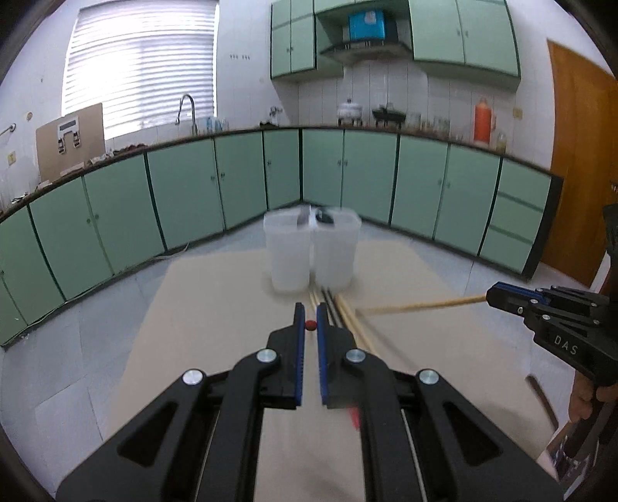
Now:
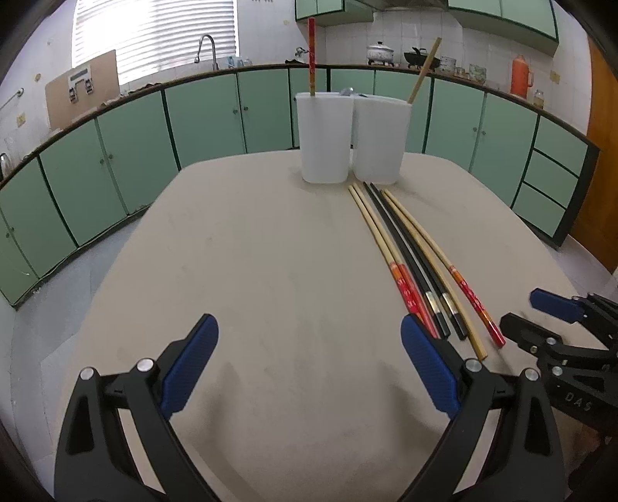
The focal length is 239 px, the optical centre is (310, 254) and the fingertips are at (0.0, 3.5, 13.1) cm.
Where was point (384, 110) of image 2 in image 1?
[336, 236]
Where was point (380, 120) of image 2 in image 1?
[333, 244]
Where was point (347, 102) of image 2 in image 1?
[306, 234]
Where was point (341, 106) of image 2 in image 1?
[301, 237]
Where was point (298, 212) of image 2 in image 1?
[269, 323]
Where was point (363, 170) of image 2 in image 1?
[321, 279]
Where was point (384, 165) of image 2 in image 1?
[337, 275]
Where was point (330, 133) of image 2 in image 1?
[290, 257]
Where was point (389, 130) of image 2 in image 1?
[338, 249]
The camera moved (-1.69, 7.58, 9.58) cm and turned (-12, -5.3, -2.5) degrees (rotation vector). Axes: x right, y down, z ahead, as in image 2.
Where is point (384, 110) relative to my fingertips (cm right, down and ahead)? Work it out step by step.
Match in image 1: (336, 236)
Lens distortion: too large to triangulate
Depth by eye ≈ 24.0 cm
Right of the camera ≈ 9.0 cm
Down from the camera ≈ -17.4 cm
Offset = (right, down, depth) − fingertips = (9.0, -17.4, 24.0) − (0.0, 3.5, 13.1) = (9.0, -20.9, 10.9) cm
Would the fingertips close on that exact spot? no
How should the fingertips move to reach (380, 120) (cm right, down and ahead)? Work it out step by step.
Match in image 1: (333, 244)
Lens distortion: too large to triangulate
Depth by eye ≈ 25.2 cm
Right of the camera ≈ 8.6 cm
Down from the camera ≈ -16.5 cm
Offset = (right, down, depth) − fingertips = (8.6, -16.5, 25.2) − (0.0, 3.5, 13.1) = (8.6, -20.0, 12.1) cm
Would the fingertips close on that exact spot? no
